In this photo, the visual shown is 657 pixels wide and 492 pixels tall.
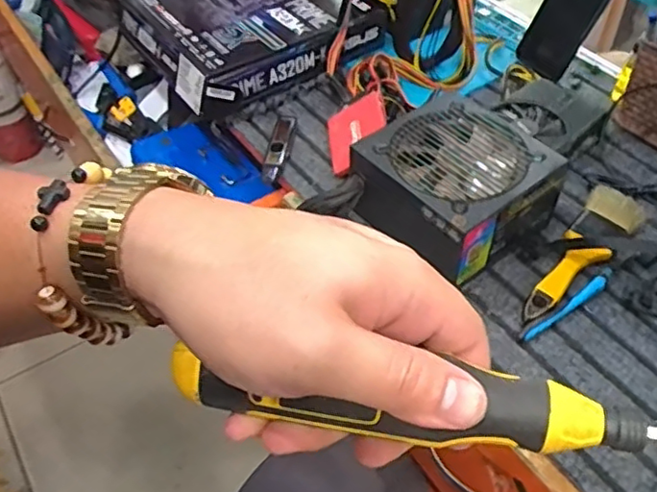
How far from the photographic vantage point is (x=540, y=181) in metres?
0.572

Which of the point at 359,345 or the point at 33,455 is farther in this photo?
the point at 33,455

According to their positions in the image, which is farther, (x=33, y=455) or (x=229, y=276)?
(x=33, y=455)

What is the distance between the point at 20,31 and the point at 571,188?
74.3 cm

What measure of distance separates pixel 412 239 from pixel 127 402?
103.3 cm

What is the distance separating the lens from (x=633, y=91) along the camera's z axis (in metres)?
0.714

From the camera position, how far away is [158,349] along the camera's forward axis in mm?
1418

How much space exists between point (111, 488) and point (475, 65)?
1067 mm

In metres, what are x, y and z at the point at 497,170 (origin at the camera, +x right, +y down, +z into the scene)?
(0.163, -0.073, 0.606)

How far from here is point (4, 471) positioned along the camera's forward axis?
1.304m

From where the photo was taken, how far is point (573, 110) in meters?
0.709

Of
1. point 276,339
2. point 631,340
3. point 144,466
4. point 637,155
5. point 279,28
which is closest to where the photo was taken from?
point 276,339

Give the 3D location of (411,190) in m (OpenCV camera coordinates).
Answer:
(0.076, -0.050, 0.571)

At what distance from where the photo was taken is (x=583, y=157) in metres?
0.714

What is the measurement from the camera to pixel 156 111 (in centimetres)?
102.6

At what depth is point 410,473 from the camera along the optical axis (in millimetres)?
695

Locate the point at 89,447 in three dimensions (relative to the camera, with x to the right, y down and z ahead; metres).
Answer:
(-0.508, 0.429, 1.335)

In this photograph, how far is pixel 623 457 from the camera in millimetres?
482

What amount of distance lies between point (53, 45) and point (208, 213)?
1.082 m

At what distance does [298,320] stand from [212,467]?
3.888 feet

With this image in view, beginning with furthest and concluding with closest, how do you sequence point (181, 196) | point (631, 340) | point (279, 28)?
point (279, 28)
point (631, 340)
point (181, 196)

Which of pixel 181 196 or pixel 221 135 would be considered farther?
pixel 221 135

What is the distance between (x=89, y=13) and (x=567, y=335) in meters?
0.970
